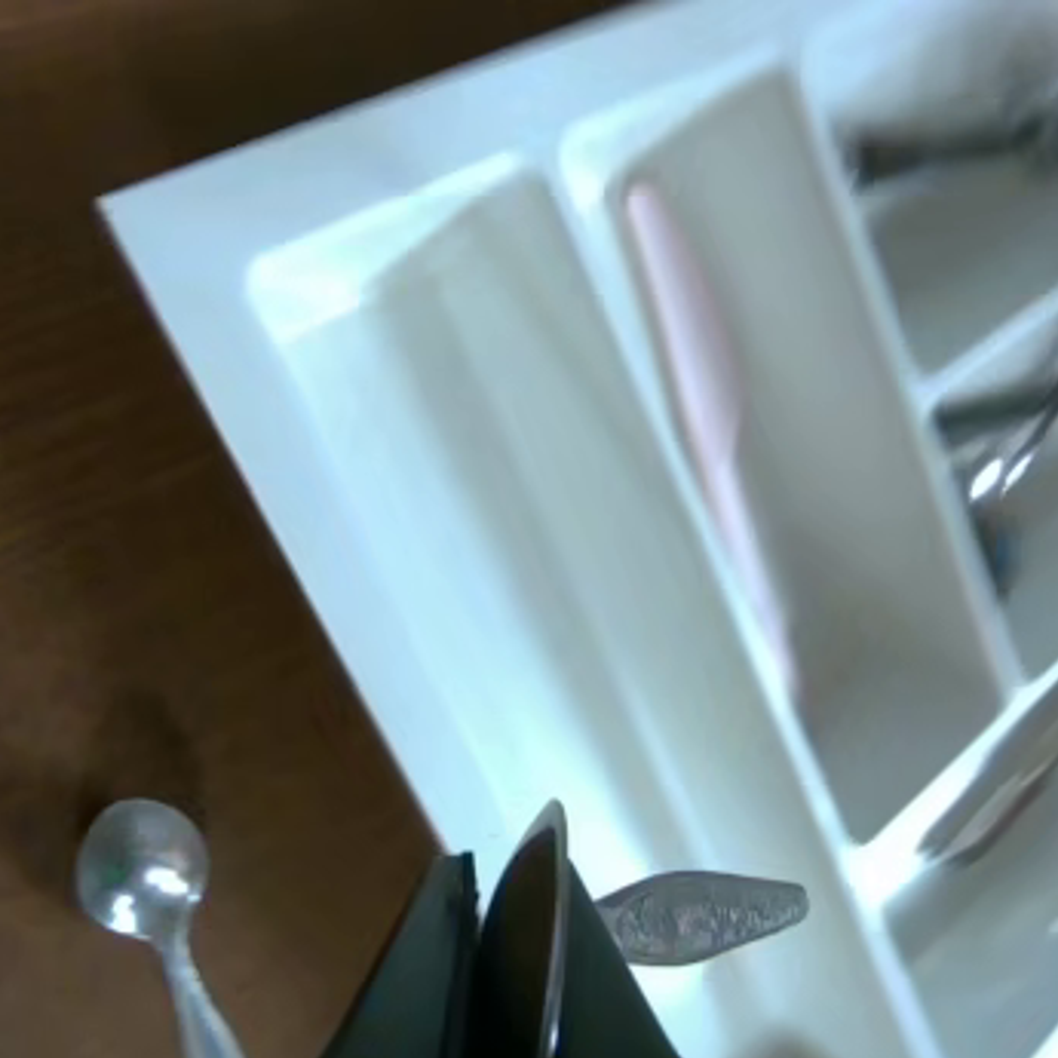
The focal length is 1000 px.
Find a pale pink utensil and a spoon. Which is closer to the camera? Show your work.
Pale pink utensil: at (706, 384), depth ≈ 29.7 cm
Spoon: at (142, 857), depth ≈ 21.9 cm
Compare the depths: 21.9 < 29.7
Closer to the camera: spoon
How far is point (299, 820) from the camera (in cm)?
24.4
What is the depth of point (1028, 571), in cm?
34.4
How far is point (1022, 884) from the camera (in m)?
0.351
